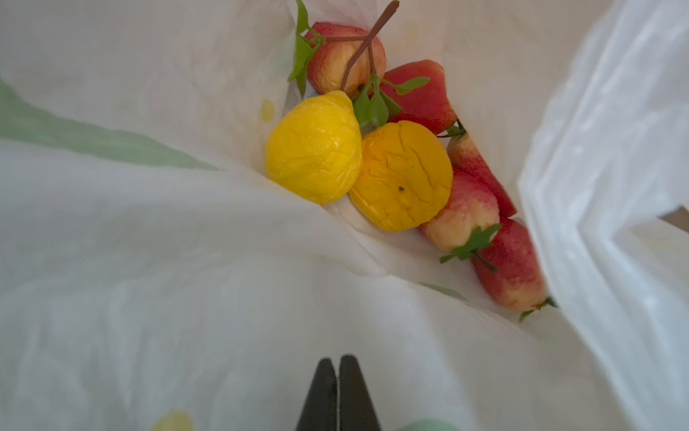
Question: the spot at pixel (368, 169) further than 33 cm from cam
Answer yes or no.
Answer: no

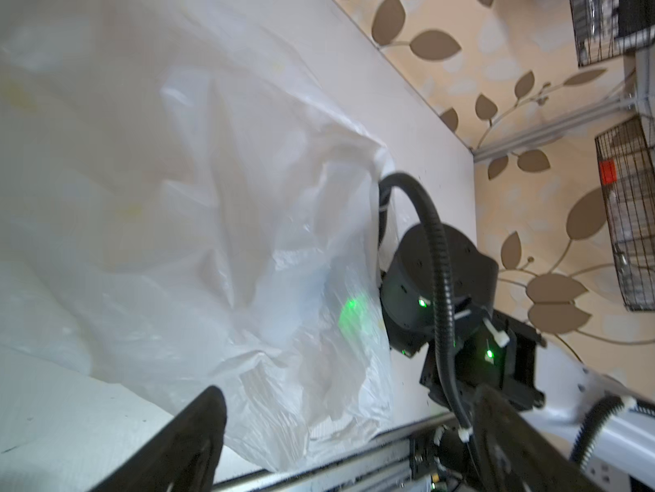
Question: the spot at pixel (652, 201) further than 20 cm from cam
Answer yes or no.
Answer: yes

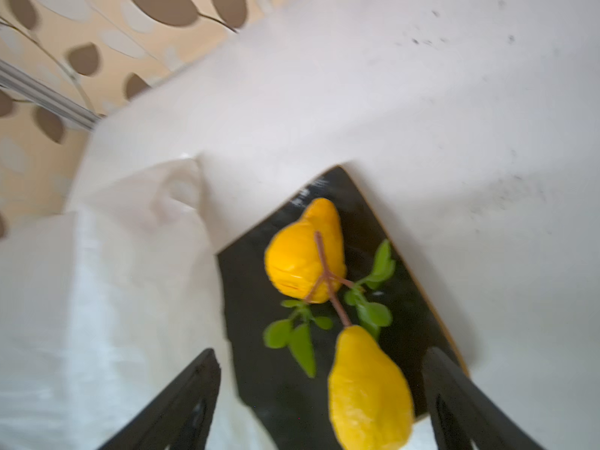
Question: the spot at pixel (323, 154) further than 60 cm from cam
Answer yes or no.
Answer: no

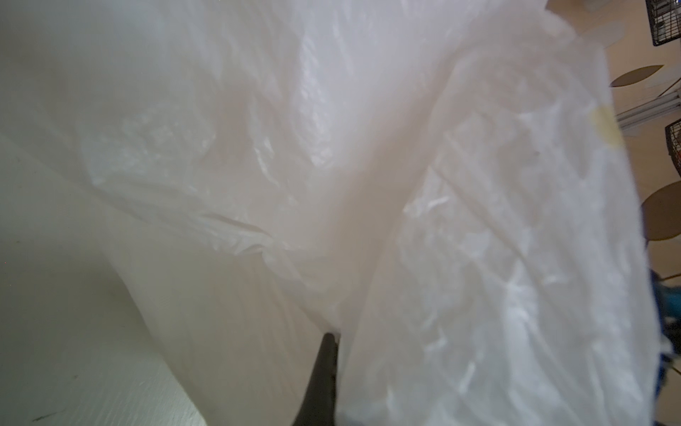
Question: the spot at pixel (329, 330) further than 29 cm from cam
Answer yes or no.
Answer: no

